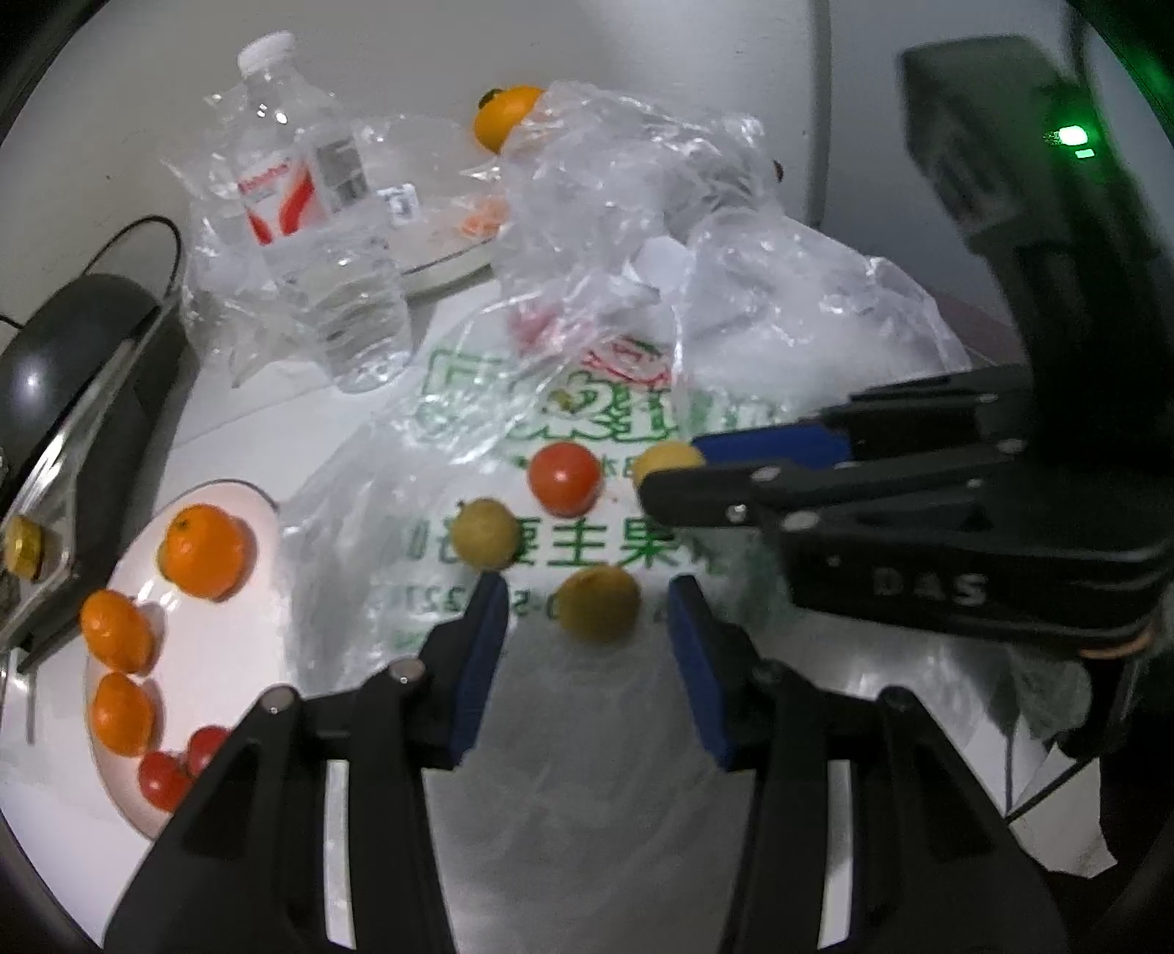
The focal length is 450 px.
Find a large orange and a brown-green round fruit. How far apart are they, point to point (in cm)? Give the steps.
Large orange: pixel (205, 544), depth ≈ 14.0 cm
Brown-green round fruit: pixel (486, 534), depth ≈ 15.3 cm
Difference across the image ≈ 12.8 cm
Depth difference = 15.3 - 14.0 = 1.3 cm
Straight-line distance = √(difference across the image² + depth difference²) = √(12.8² + 1.3²) = 12.9 cm
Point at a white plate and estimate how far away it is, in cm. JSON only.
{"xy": [218, 660], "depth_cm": 13.7}
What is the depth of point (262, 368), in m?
0.300
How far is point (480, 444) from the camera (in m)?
0.197
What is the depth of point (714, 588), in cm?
15.0
